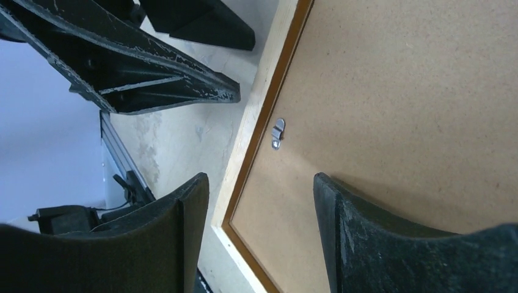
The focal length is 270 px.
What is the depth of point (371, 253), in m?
0.070
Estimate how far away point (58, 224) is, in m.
0.342
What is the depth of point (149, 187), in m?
0.435
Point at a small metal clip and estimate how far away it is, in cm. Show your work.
Position in the image: (277, 133)
Edges: (274, 149), (280, 118)
Apparent size = √((280 - 274)² + (149 - 118)²) = 32 px
True size ≈ 2.2 cm
Distance from the camera = focal length · true size / apparent size = 270 · 2.2 / 32 = 18.6 cm
